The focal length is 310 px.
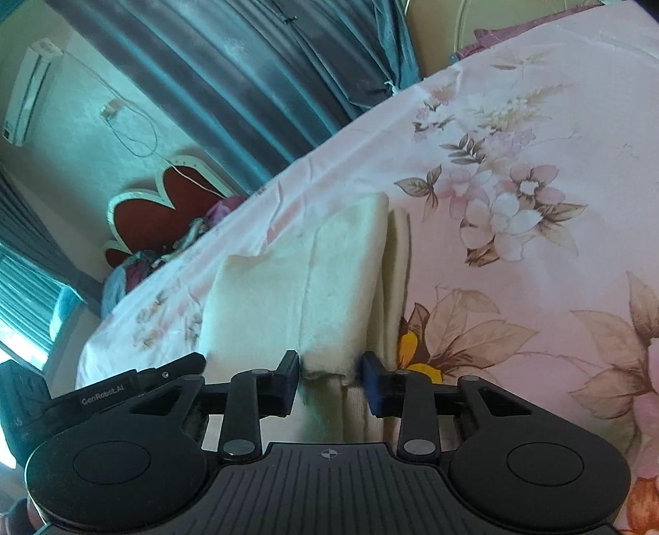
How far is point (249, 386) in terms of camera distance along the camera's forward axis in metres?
0.09

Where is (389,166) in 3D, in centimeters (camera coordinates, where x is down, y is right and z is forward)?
(-12.6, 6.3, 30.5)

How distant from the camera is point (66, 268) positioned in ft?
5.98

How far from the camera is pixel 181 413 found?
66mm

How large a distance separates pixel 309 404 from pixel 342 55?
1.48 metres

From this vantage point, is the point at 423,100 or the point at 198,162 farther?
the point at 198,162

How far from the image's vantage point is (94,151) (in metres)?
1.49

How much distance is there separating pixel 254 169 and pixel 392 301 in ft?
5.21

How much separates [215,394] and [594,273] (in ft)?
0.60

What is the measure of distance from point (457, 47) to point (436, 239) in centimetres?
144.8

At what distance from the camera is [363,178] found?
32.2 centimetres

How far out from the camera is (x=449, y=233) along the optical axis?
20.8 cm

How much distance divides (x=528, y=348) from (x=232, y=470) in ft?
0.47

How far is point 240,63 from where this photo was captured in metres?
1.15

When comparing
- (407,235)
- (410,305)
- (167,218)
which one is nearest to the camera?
(410,305)

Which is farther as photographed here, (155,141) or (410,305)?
(155,141)

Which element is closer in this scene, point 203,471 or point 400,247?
point 203,471

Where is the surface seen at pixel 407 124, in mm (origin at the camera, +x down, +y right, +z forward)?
(-194, 94, 327)

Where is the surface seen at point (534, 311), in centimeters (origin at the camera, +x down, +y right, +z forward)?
(1.4, 10.9, 13.7)

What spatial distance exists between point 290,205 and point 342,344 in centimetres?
28.3

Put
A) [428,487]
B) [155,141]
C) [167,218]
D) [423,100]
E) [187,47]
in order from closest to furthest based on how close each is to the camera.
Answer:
[428,487]
[423,100]
[187,47]
[155,141]
[167,218]

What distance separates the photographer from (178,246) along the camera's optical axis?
174.9cm

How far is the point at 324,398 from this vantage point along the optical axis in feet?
0.46
